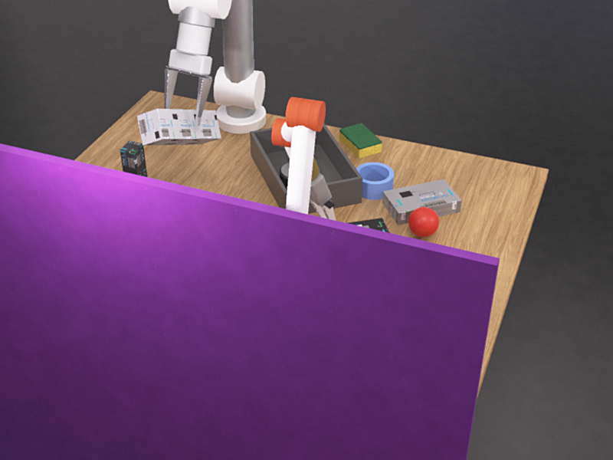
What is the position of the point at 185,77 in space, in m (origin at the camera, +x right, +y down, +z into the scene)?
(-0.588, -0.737, 4.406)

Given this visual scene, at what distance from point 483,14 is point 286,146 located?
3.485 meters

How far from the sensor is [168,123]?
2.034 metres

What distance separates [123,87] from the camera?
433.3 centimetres

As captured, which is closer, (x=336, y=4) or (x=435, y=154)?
(x=435, y=154)

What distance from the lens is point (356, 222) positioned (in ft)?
7.074

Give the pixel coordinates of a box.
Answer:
(178,127)

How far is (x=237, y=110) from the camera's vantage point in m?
2.514

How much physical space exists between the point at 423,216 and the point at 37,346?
0.924 meters

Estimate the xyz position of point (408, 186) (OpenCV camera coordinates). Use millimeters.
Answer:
(252, -108, 2262)

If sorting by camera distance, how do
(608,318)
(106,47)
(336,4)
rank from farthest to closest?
1. (336,4)
2. (106,47)
3. (608,318)

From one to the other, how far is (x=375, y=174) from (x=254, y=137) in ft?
1.077

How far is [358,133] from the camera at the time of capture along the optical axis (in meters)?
2.471

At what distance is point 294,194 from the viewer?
1.669 meters

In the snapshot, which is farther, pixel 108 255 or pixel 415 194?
pixel 415 194

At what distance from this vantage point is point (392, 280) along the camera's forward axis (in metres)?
1.533

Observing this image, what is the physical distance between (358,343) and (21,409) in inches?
38.84

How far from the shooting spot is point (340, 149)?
7.631 feet
